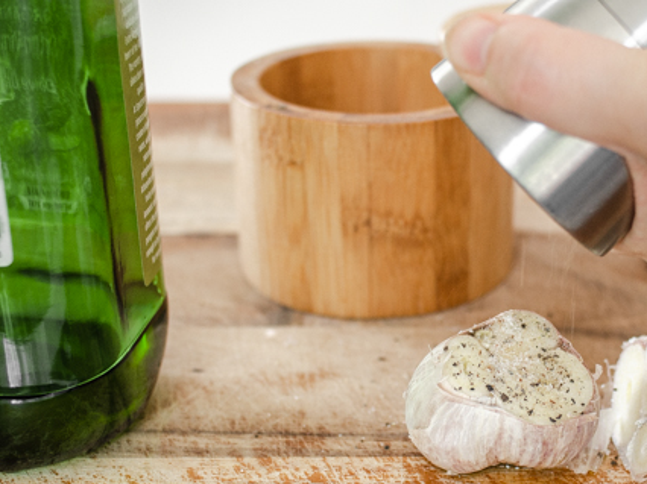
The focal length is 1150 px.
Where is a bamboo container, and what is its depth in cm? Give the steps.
Pixel: (365, 185)
Endpoints: (246, 64), (471, 298)
Apparent size = sqrt((471 - 246)^2 + (298 - 64)^2) = 325 px
Actual size: about 10.2 cm
Depth = focal length * actual size / apparent size = 1150 * 10.2 / 325 = 36.1 cm
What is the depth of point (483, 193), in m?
0.37
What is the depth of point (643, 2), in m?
0.26
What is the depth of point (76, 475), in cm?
29.8
